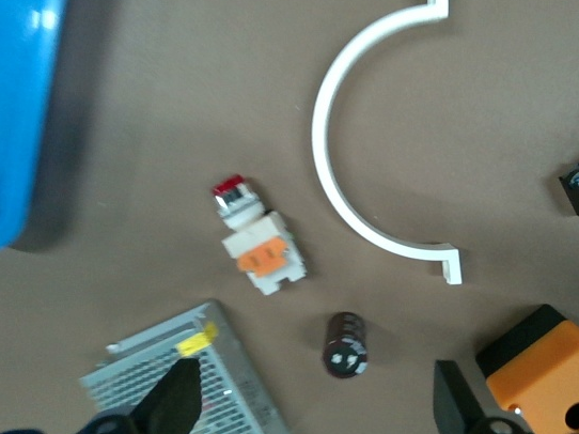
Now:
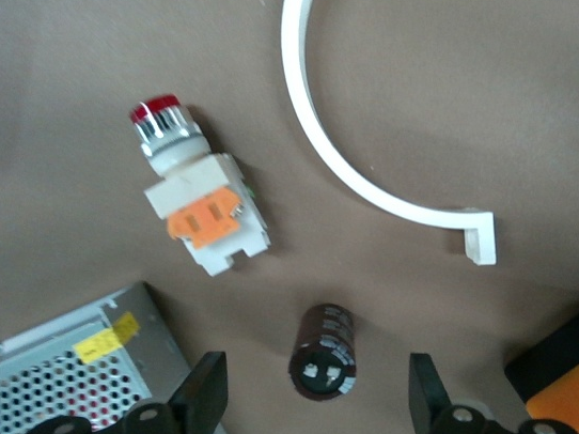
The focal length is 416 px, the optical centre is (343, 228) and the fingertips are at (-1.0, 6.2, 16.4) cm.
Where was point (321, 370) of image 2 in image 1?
[343, 358]
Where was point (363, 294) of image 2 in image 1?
[371, 304]
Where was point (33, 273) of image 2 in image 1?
[139, 294]
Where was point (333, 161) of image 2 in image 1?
[347, 216]
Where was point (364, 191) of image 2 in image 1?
[370, 237]
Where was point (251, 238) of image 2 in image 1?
[293, 269]
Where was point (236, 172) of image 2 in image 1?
[281, 223]
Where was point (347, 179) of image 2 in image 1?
[358, 228]
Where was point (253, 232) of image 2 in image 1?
[295, 265]
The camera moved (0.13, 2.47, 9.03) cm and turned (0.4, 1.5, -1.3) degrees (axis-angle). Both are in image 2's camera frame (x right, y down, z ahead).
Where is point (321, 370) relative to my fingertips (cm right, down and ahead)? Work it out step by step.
In image 1: (343, 358)
Lens distortion: small, but the parallax is too slight for a reliable depth
Depth by eye ≈ 17.9 cm
Right of the camera = (x - centre x) * depth / focal length = (321 - 343) * 17.9 / 416 = -0.9 cm
Down from the camera = (y - centre y) * depth / focal length = (370 - 228) * 17.9 / 416 = 6.1 cm
Offset = (right, down, depth) - fingertips = (-0.9, 6.1, 17.9) - (-1.0, 6.2, 16.4) = (0.1, -0.1, 1.5) cm
Between the fingers? maybe
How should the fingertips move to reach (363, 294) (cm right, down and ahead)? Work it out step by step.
In image 1: (371, 304)
Lens distortion: small, but the parallax is too slight for a reliable depth
Depth by eye ≈ 22.2 cm
Right of the camera = (x - centre x) * depth / focal length = (363 - 343) * 22.2 / 416 = 1.1 cm
Down from the camera = (y - centre y) * depth / focal length = (294 - 228) * 22.2 / 416 = 3.5 cm
Offset = (right, down, depth) - fingertips = (1.1, 3.5, 22.2) - (-1.0, 6.2, 16.4) = (2.1, -2.7, 5.8) cm
Between the fingers? no
